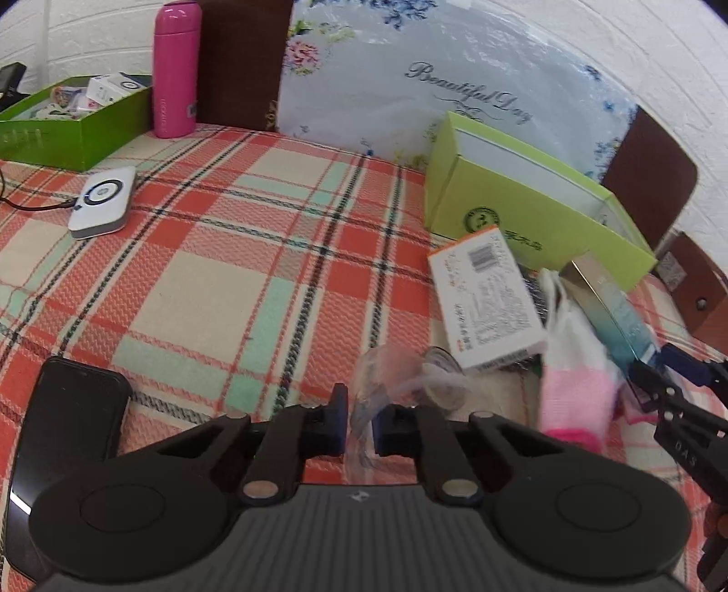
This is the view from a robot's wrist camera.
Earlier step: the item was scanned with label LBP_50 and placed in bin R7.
Question: Report the depth value at the bottle at x=175, y=68. (Unit: mm) Reply in plain English.
Answer: It's about 296 mm away.

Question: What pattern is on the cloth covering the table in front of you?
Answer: A plaid check

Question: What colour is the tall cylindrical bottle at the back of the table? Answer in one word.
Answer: Pink

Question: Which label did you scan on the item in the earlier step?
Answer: LBP_50

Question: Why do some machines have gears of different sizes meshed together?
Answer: Gears of different sizes change the speed and turning force passed from one shaft to another.

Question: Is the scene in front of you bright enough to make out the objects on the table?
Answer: Yes, the scene is lit well enough to make out the objects clearly.

